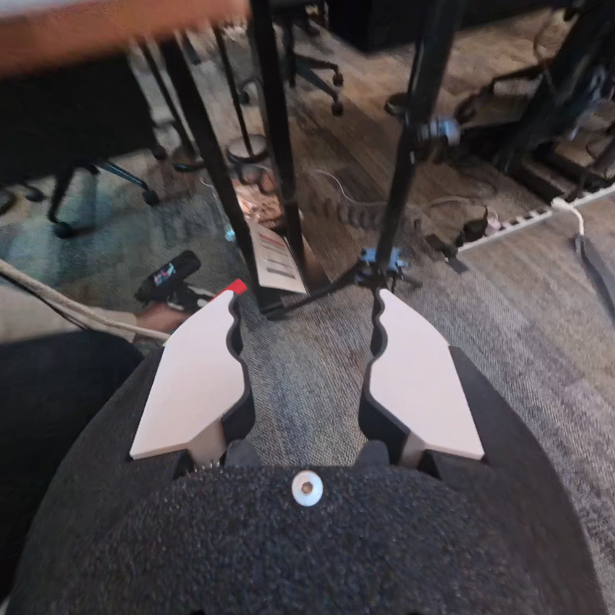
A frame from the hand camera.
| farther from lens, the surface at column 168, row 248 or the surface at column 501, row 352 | the surface at column 168, row 248 |
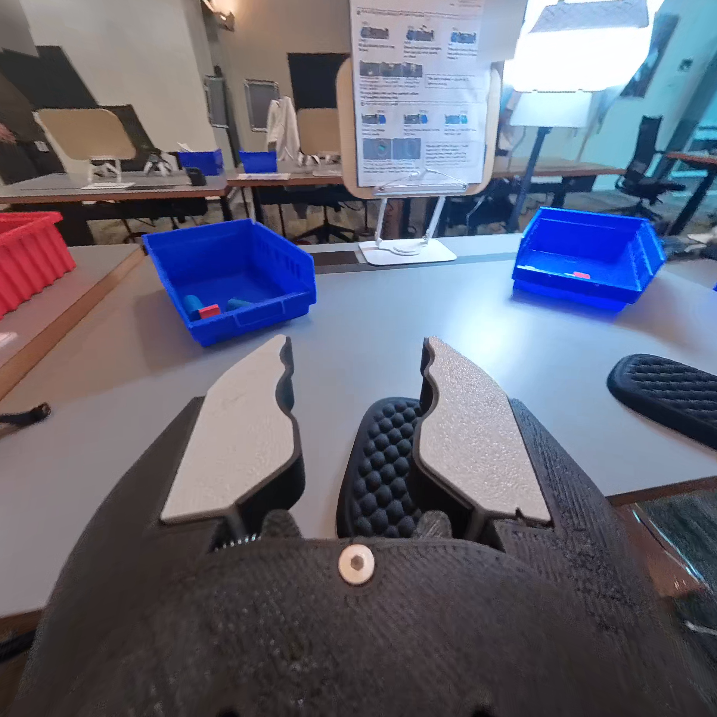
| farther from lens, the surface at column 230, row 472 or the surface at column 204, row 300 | the surface at column 204, row 300 |
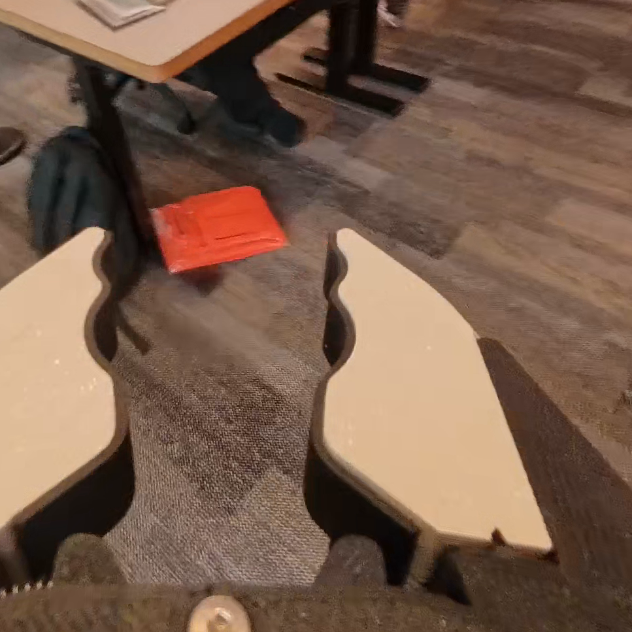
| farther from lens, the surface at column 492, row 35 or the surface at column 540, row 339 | the surface at column 492, row 35 |
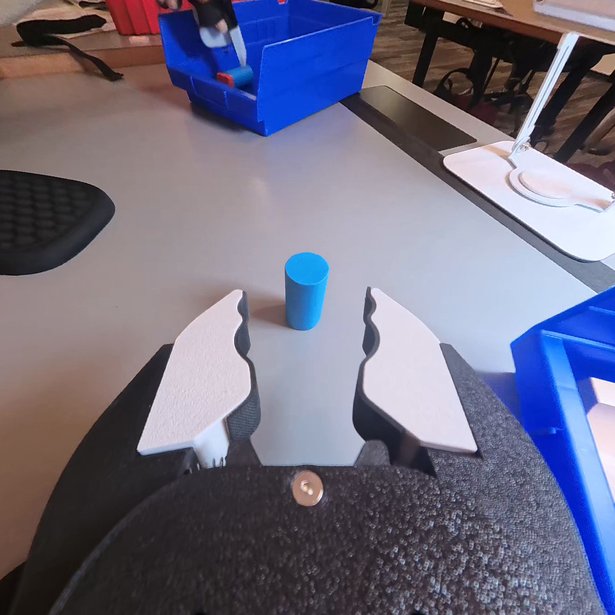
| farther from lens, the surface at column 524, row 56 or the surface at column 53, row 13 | the surface at column 524, row 56 |
